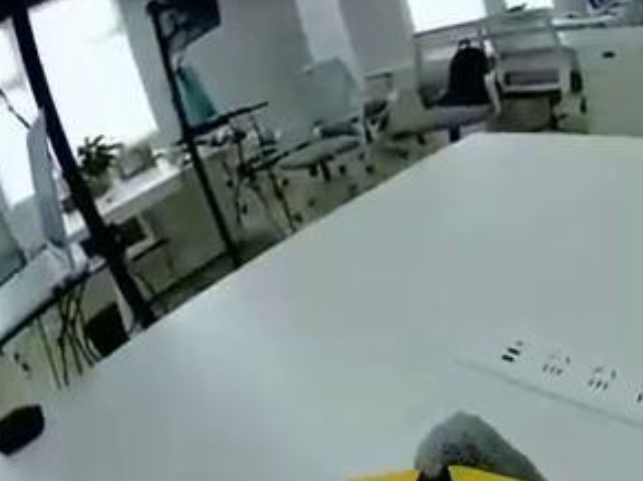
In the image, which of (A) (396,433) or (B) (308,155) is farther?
(B) (308,155)

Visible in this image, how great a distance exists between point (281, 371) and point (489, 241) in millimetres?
295

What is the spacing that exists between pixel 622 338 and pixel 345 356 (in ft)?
0.85

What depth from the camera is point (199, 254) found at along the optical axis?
3.17 metres

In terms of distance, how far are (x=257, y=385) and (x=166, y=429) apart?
11.0 cm

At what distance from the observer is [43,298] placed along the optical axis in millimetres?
632

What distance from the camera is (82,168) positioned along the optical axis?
283.6cm

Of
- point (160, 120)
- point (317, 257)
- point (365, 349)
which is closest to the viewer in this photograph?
point (365, 349)

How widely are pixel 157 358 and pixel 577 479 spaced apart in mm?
511

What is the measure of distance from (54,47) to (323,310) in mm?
4621

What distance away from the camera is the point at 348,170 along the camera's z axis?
3.78m

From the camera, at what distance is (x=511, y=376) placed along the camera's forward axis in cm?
34.0

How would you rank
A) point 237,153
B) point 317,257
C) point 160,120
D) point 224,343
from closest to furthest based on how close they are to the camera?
point 224,343, point 317,257, point 237,153, point 160,120

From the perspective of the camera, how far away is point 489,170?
0.77 meters

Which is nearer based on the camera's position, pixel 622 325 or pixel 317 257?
pixel 622 325

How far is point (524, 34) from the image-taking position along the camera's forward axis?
2.35m

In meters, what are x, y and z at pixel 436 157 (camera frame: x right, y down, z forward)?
(0.234, -0.173, 0.934)

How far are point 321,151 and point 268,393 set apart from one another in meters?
2.69

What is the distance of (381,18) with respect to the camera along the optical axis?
4.12 metres

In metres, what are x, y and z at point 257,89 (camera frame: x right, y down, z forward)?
(-0.723, -1.592, 4.760)

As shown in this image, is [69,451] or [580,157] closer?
[69,451]

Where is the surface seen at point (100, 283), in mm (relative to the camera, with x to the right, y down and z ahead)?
(-1220, 216, 2340)

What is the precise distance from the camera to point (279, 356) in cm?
48.7
